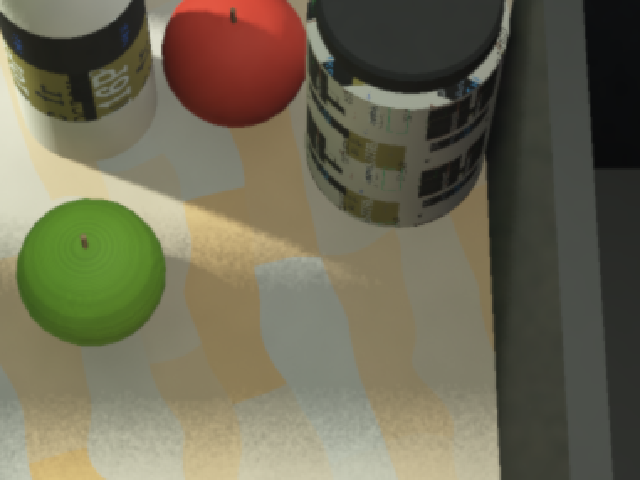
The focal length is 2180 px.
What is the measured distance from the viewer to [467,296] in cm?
93.4

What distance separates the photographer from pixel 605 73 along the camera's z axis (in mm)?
870

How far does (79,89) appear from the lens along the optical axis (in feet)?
2.926

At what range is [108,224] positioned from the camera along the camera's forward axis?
0.886 m

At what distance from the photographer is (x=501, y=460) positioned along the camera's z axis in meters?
0.896

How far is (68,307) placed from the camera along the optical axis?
2.887ft
